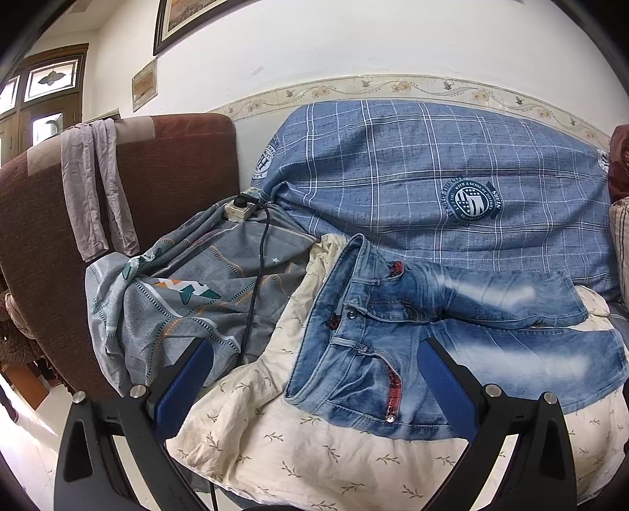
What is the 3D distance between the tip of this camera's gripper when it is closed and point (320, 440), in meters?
0.19

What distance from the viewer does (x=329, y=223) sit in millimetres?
551

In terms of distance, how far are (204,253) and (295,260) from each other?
0.18 metres

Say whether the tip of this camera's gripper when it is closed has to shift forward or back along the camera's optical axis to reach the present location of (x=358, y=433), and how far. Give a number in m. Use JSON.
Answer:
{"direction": "forward", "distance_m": 0.099}

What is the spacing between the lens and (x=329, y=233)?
50.6 cm

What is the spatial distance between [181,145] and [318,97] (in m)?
0.53

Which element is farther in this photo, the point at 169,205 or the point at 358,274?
the point at 169,205

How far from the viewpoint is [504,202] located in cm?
42.3

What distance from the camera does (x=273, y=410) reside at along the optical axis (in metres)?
0.27

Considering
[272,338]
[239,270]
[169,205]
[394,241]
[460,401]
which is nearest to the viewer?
[460,401]

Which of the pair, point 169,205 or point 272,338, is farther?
point 169,205

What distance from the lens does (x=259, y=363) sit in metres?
0.30

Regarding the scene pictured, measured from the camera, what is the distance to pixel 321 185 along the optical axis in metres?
0.59

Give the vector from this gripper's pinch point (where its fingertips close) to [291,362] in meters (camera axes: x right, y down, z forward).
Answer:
(-0.029, 0.097, 0.192)

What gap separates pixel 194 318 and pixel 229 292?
0.294 ft

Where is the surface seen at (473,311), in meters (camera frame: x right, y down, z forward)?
(0.266, 0.070, 0.331)

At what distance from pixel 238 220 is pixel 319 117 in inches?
14.35

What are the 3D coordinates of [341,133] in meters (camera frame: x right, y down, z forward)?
(0.071, -0.343, 0.536)

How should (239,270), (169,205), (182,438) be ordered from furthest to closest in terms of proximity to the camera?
1. (169,205)
2. (239,270)
3. (182,438)

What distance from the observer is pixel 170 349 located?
257mm

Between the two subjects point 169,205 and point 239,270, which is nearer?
point 239,270

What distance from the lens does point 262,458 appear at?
20.4 cm

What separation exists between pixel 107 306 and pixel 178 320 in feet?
0.40

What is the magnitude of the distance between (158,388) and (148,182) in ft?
2.44

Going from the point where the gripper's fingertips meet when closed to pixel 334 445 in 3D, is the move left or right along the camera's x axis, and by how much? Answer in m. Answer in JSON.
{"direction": "right", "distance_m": 0.025}

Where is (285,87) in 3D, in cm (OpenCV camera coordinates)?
(-10.9, -73.1, 76.1)

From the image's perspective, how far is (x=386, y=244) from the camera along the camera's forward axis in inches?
20.85
